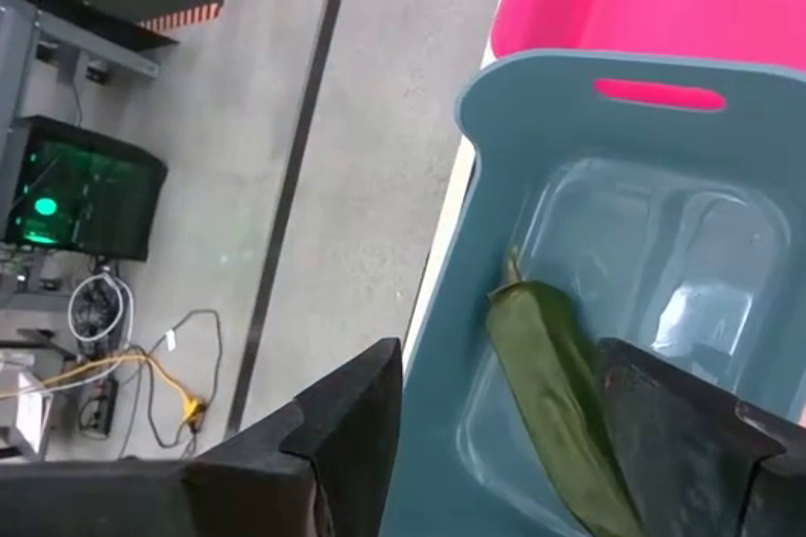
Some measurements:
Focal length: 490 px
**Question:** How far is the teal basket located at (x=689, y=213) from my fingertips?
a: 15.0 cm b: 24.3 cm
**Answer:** a: 15.0 cm

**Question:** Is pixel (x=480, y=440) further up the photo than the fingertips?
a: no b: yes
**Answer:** a: no

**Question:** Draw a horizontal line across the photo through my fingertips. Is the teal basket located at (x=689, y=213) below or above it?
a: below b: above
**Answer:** b: above

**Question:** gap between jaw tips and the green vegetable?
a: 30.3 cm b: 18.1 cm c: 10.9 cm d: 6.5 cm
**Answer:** c: 10.9 cm

